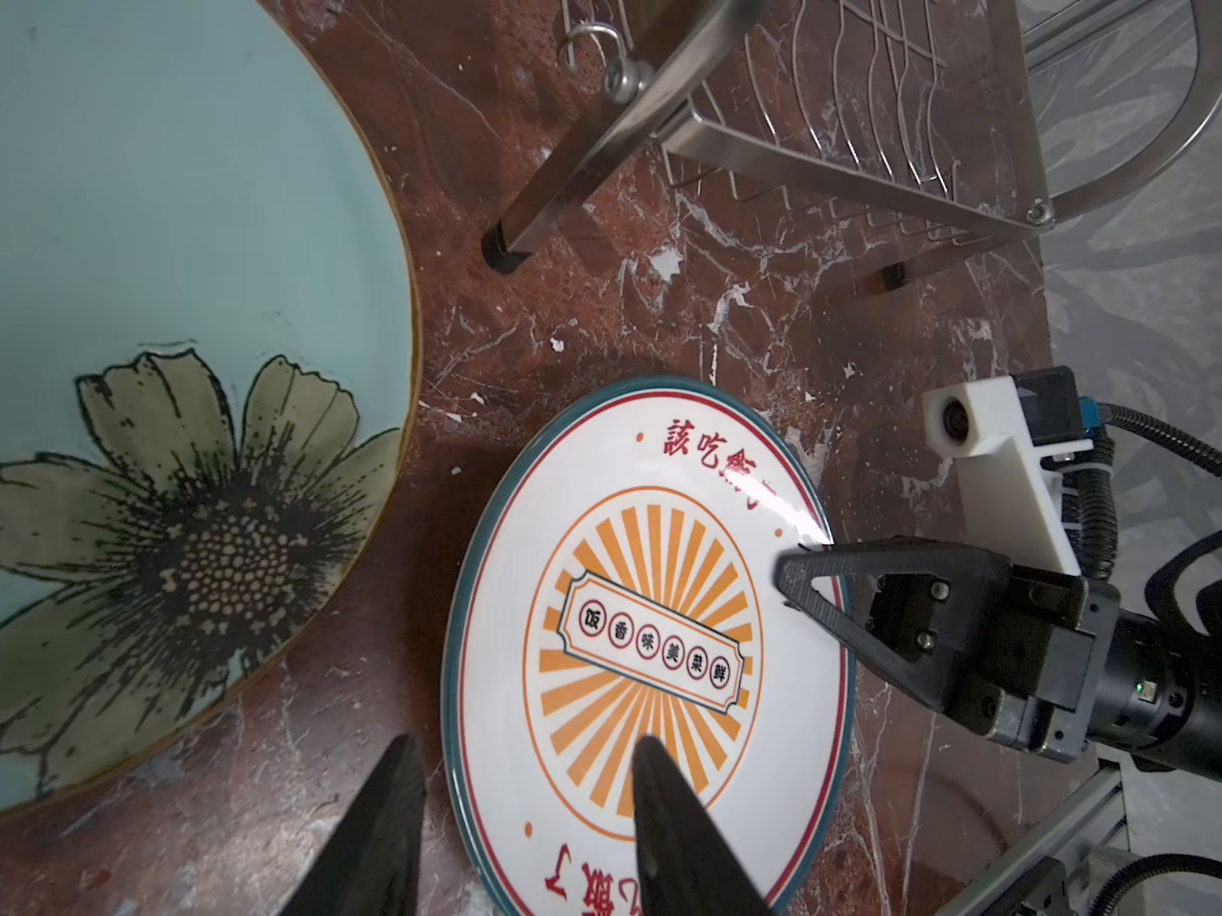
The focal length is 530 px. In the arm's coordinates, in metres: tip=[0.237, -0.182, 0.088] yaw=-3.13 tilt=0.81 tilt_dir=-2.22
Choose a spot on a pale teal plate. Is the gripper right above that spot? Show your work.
Pale teal plate: pixel (101, 354)
Where the gripper would land: (386, 680)
Gap right in the image ≈ -0.074 m
Gap up in the image ≈ 0.080 m
Image right, in the arm's axes = (cos(yaw), sin(yaw)) = (cos(-3.13), sin(-3.13)) = (-1.000, -0.012)
Image up, in the arm's axes = (-sin(yaw), cos(yaw)) = (0.012, -1.000)
Move = gap right × image right + gap up × image up = -0.074 × (-1.000, -0.012) + 0.080 × (0.012, -1.000) = (0.075, -0.079) m
New position = tip + move = (0.237, -0.182) + (0.075, -0.079) = (0.312, -0.261) m
Length of the move = √(0.075² + (-0.079)²) = 0.109 m
Lined up (within 0.02 m)? 0.109 ≥ 0.02, so no
